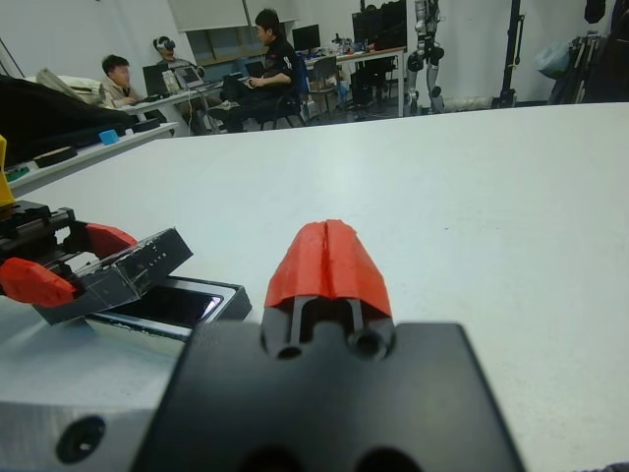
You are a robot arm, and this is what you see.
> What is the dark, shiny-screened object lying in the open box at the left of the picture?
It looks like a phone.
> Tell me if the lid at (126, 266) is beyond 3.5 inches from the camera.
yes
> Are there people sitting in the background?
Yes, there are.
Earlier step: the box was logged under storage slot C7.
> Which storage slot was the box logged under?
Slot C7
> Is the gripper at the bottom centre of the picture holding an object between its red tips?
No, its red tips are closed together with nothing between them.
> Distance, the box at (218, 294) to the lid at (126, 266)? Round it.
2 inches
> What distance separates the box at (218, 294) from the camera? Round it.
8 inches
